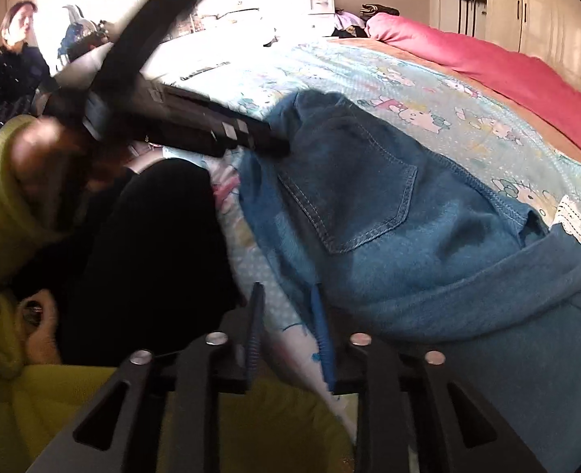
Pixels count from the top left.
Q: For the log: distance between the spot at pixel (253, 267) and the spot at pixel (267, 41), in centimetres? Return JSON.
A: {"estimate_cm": 161.8}
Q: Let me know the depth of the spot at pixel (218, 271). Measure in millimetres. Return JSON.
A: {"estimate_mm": 194}
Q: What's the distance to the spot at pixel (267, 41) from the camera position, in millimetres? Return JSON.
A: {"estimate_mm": 1211}
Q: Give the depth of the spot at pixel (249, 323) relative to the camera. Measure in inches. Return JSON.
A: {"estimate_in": 3.4}
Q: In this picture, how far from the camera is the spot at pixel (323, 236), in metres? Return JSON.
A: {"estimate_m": 0.157}
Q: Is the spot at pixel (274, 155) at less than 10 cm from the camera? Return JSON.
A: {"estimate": false}
